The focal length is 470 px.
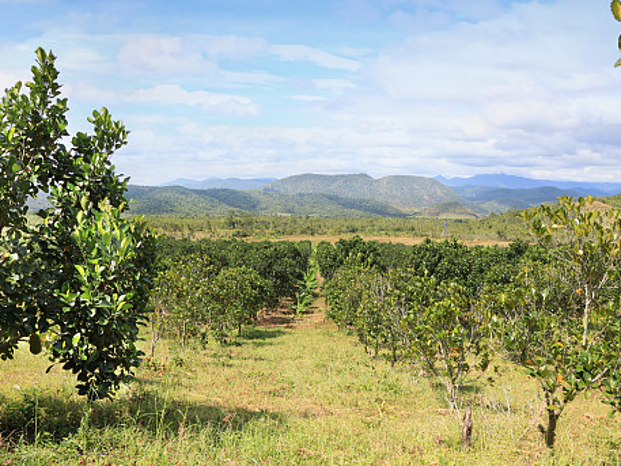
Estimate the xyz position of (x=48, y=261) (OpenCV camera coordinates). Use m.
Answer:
(-4.35, 0.52, 7.80)

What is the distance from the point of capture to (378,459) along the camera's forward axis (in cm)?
725

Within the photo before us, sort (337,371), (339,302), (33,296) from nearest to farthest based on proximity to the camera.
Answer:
(33,296) < (337,371) < (339,302)

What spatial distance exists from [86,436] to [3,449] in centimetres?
107

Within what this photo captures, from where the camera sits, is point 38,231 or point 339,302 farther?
point 339,302

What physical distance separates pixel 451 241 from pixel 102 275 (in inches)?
1598

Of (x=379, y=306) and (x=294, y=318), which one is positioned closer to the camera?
(x=379, y=306)

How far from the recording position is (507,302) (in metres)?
8.19

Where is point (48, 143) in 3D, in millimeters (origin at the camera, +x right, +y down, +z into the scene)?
(-4497, -1484, 8288)

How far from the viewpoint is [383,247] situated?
55.0 metres

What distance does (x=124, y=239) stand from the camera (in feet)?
23.6

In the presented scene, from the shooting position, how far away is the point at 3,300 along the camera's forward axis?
22.4 feet

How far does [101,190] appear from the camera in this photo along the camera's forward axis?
329 inches

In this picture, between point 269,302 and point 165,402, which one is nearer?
point 165,402

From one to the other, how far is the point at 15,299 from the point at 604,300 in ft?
35.2

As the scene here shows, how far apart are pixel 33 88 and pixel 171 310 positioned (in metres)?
18.4

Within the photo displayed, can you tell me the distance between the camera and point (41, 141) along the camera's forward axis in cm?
823

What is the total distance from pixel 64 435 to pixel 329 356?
60.9ft

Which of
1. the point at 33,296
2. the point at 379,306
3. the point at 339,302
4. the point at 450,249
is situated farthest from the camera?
the point at 450,249

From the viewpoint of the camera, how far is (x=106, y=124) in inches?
331

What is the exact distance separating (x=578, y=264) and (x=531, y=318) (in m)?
1.77

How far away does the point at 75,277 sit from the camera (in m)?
7.62

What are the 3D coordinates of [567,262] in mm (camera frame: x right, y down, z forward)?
(4928, 613, 8809)
